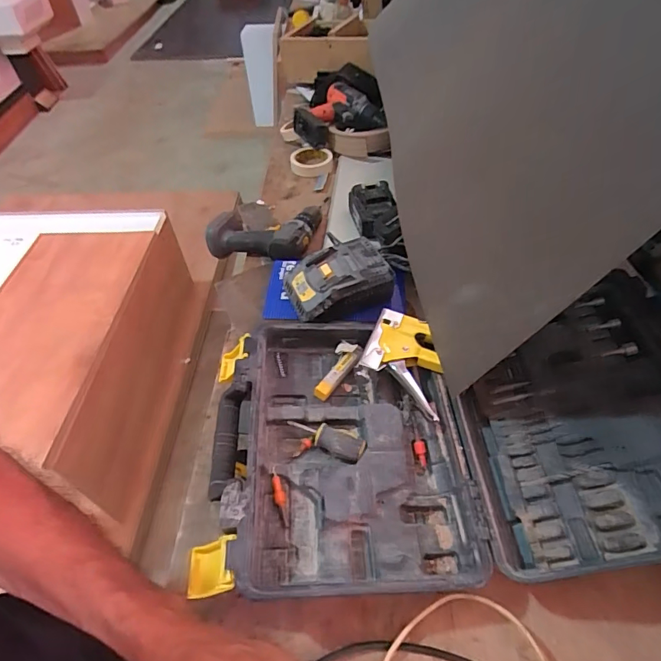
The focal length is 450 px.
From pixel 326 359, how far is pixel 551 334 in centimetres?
30.5

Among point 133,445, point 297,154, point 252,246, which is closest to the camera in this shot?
point 252,246

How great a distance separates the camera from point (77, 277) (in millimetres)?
1372

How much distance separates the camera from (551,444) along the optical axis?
20.48 inches

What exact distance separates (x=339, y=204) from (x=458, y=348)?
480 mm

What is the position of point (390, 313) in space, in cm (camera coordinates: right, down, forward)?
(8.3, -2.4, 62.1)

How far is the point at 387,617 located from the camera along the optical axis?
47.0cm

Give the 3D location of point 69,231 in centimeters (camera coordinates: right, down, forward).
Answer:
(-88.5, -33.8, 153.1)

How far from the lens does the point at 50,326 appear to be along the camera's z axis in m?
1.249

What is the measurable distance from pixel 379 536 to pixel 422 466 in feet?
0.350

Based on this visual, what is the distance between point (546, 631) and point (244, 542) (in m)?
0.316

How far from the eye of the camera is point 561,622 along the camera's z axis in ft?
1.502

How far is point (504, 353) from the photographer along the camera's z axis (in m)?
0.479

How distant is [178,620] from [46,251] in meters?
1.472

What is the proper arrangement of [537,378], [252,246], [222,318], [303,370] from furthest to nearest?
[222,318] → [252,246] → [303,370] → [537,378]

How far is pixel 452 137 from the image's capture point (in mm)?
983

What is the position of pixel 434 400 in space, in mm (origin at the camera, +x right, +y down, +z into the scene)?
(134, 90, 579)

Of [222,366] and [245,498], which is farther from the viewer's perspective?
[222,366]

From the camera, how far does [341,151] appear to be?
3.361ft

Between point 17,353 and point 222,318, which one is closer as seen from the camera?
point 17,353

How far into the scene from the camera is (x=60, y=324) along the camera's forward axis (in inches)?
49.19

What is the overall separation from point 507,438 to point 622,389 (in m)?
0.140

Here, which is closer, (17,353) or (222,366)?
(222,366)
